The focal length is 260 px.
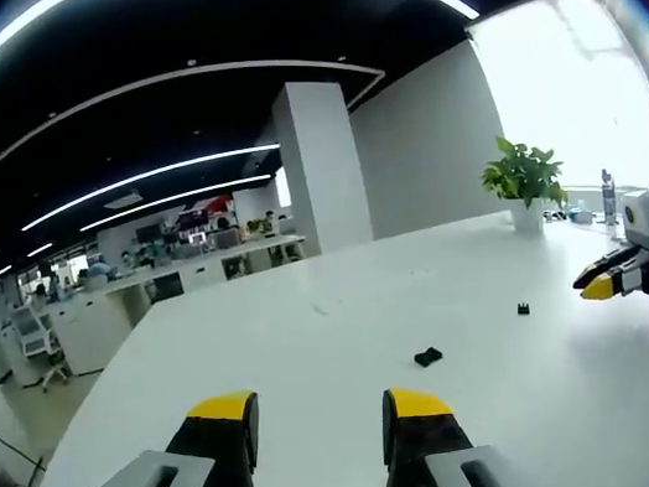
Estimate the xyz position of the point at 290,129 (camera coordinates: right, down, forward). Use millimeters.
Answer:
(-375, -1324, 2818)

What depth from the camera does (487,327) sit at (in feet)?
0.933

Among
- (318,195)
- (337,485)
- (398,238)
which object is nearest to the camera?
(337,485)

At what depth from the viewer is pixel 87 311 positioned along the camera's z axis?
159.6cm

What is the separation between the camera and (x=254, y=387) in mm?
264

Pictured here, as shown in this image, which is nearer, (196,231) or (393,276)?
(393,276)

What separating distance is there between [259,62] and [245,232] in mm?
2711

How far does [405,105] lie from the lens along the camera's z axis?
2.676 meters

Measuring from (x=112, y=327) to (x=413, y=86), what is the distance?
155.47 inches

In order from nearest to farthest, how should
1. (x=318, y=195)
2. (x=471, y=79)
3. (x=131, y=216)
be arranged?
(x=471, y=79) → (x=318, y=195) → (x=131, y=216)

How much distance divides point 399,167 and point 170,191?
4.034m

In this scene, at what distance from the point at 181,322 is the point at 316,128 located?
2744 millimetres

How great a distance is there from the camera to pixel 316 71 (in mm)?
2659

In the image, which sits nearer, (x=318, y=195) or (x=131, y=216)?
(x=318, y=195)

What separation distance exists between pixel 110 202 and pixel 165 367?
17.374ft

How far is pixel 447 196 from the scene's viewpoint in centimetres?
251.3

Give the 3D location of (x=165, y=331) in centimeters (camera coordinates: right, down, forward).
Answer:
(-36.5, 19.4, 49.6)

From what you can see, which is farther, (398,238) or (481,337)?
(398,238)

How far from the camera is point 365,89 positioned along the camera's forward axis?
308.1 cm

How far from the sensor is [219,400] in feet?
0.271

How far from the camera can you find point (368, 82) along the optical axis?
118.02 inches

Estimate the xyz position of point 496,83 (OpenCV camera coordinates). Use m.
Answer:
(1.566, -1.505, 1.678)

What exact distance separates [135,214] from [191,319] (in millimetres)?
4934
